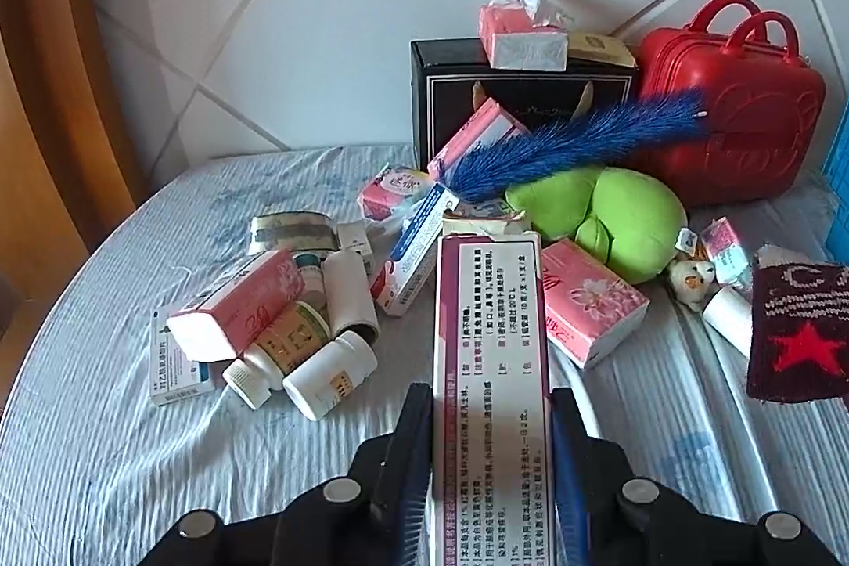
Which side is the black box near (x=449, y=67) on compared to the green plush near (x=624, y=216) in the image, right or left?

Left

Given the black box near (x=449, y=67), is the green plush near (x=624, y=216) down or up from it in the picture?

Down

